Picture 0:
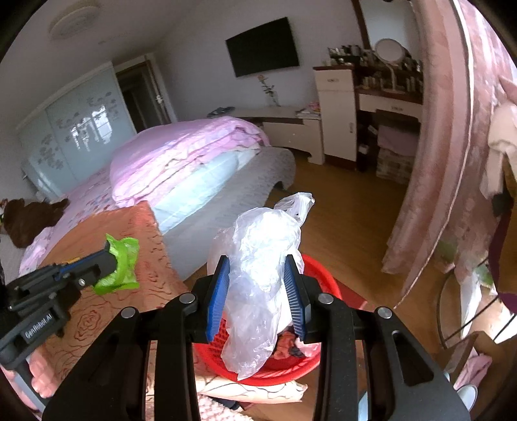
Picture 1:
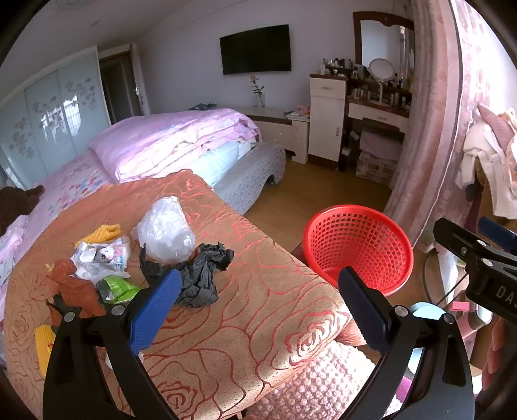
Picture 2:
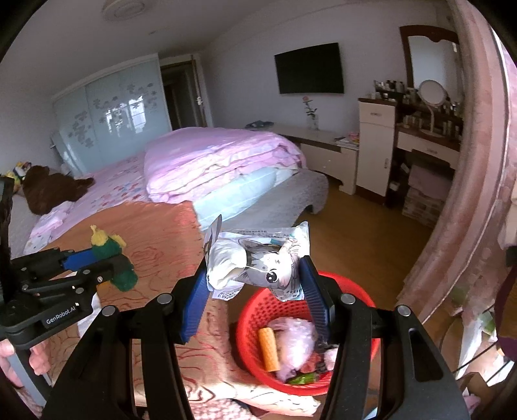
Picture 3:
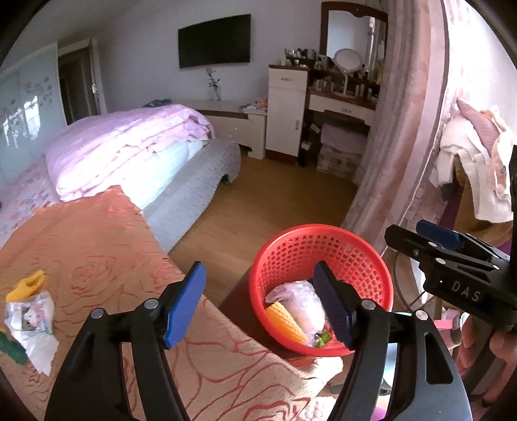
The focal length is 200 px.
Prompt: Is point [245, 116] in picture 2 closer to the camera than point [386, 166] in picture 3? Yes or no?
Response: No.

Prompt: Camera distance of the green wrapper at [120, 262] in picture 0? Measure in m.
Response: ~0.14 meters.

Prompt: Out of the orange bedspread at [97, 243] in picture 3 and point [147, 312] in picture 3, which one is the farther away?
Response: The orange bedspread at [97, 243] in picture 3.

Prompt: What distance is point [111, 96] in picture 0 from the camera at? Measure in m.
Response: ~2.42 meters.

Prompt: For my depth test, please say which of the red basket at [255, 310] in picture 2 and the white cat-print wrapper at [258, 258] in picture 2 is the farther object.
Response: The red basket.

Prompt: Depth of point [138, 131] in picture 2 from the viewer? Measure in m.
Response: ~3.02 meters.

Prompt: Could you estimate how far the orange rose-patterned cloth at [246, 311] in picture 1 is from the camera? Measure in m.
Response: ~0.19 meters.

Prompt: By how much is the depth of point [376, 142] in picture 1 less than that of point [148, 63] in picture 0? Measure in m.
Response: 1.50 meters.

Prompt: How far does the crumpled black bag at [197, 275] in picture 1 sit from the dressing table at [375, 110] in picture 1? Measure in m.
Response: ~1.49 meters.

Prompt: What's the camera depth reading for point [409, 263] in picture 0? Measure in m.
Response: ~0.58 meters.

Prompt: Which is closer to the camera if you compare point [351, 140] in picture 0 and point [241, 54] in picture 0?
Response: Point [351, 140] in picture 0.

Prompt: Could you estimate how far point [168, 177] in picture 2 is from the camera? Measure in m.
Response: ~0.83 meters.

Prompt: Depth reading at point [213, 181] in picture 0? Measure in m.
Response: ~1.02 meters.

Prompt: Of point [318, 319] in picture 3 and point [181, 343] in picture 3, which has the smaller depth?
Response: Point [181, 343] in picture 3.

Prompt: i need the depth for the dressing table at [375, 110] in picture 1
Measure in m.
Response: ~1.08 meters.

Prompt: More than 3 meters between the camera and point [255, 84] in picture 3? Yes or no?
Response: No.

